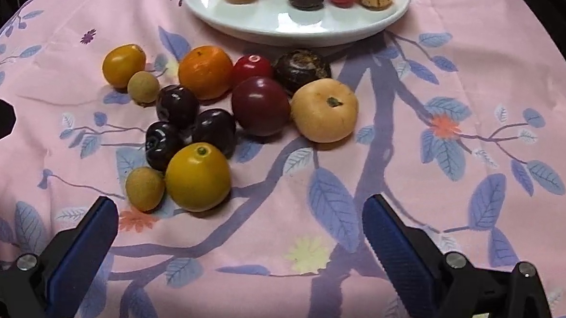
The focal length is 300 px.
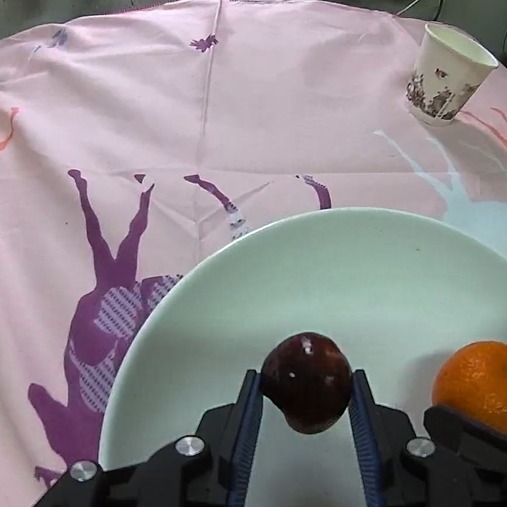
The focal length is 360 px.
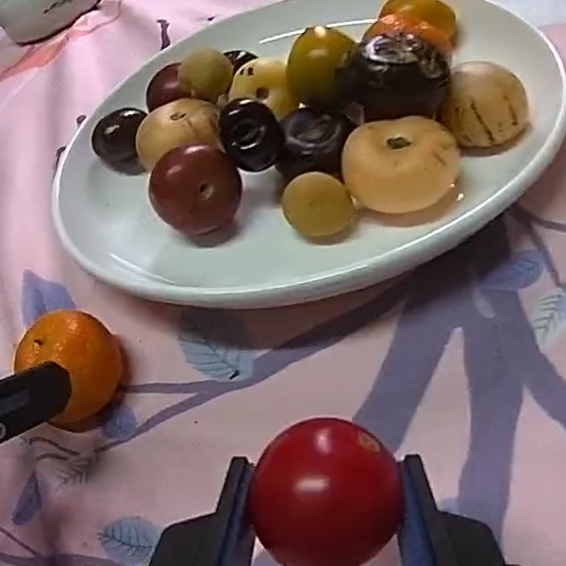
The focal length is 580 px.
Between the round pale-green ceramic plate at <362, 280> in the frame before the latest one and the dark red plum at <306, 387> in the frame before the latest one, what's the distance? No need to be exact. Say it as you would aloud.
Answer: Nine centimetres.
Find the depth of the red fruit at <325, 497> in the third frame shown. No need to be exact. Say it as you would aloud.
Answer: Ten centimetres.
